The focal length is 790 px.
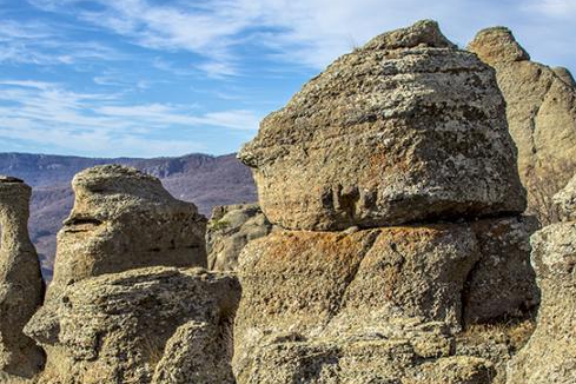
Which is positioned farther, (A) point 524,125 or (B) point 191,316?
(A) point 524,125

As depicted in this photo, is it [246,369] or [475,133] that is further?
[475,133]

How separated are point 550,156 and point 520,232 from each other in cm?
1813

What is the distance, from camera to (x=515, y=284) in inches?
379

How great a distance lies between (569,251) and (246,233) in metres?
17.0

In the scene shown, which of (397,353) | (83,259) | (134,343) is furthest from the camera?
(83,259)

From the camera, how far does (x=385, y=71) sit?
10.0 m

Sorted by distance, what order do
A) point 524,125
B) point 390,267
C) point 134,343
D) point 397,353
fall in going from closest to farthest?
point 397,353, point 134,343, point 390,267, point 524,125

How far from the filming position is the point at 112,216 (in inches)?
591

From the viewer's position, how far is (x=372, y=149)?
32.0 feet

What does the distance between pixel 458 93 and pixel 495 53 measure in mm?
20188

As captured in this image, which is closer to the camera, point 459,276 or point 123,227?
point 459,276

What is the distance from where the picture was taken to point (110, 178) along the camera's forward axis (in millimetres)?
15548

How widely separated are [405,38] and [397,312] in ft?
11.9

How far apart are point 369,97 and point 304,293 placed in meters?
2.56

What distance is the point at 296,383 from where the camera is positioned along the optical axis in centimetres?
576

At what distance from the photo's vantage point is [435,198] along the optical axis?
9.51m

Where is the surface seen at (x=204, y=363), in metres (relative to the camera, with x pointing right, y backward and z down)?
(-0.76, -6.98, 1.55)

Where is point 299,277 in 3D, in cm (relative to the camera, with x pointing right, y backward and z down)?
(14, -978, 107)

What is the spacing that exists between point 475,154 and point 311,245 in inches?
89.8

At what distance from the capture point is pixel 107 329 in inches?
299

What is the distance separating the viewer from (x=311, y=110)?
33.7 ft

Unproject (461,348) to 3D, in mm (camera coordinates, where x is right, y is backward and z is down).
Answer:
(1647, -7471, 1490)
